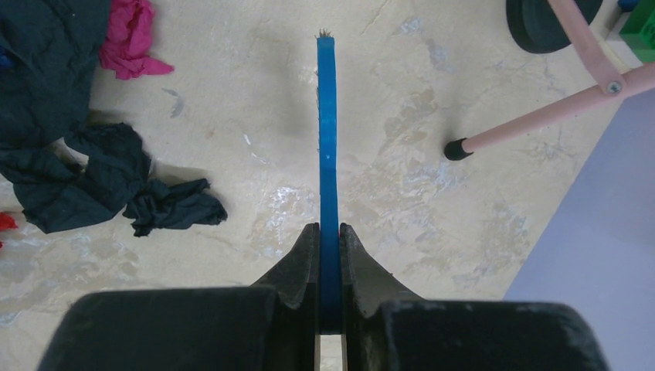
Query: Depth of pixel (262,38) from the viewer?
Result: 23.5 centimetres.
Query: What is the Euclidean distance between pixel (262,38) and pixel (224,202)?
Result: 12.9 centimetres.
Query: Which object has the greater depth, pixel (622,290) or pixel (334,18)?
Result: Pixel (622,290).
